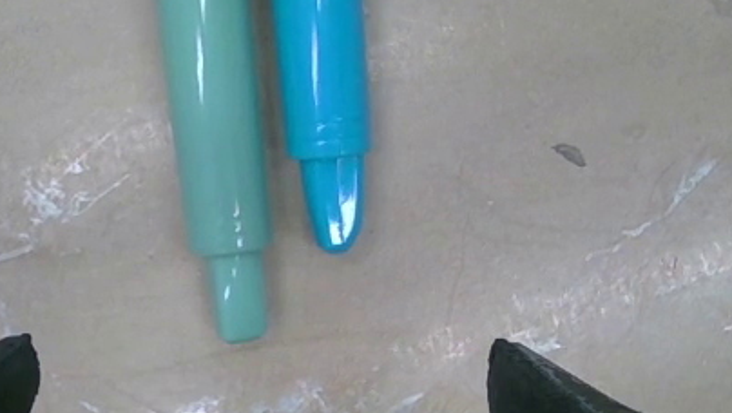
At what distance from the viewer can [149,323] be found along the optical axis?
306 millimetres

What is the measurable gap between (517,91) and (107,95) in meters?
0.159

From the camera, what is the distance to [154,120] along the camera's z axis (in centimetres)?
29.9

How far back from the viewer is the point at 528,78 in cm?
30.9

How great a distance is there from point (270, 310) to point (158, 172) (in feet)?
0.231

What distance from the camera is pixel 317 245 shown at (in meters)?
0.308

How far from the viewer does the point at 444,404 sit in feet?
1.045

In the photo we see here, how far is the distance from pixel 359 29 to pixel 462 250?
96mm

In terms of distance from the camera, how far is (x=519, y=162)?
312 mm

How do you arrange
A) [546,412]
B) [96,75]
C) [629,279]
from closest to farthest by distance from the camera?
1. [546,412]
2. [96,75]
3. [629,279]

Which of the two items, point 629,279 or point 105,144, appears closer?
point 105,144

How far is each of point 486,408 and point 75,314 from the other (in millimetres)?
171

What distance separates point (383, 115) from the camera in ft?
1.003

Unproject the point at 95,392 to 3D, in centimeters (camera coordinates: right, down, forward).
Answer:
(-11.1, 7.6, 30.7)

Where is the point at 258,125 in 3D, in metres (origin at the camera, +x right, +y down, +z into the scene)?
(-0.040, -0.029, 0.280)

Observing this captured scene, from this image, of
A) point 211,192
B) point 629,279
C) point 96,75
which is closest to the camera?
point 211,192

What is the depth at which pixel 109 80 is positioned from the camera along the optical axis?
296 millimetres

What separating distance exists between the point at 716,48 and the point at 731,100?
0.021 m

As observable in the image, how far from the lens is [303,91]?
0.274m

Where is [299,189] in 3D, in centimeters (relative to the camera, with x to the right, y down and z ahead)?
(-2.7, -0.7, 30.6)

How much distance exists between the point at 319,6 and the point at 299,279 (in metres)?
0.106

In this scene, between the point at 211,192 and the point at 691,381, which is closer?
the point at 211,192

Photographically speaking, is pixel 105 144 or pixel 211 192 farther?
pixel 105 144
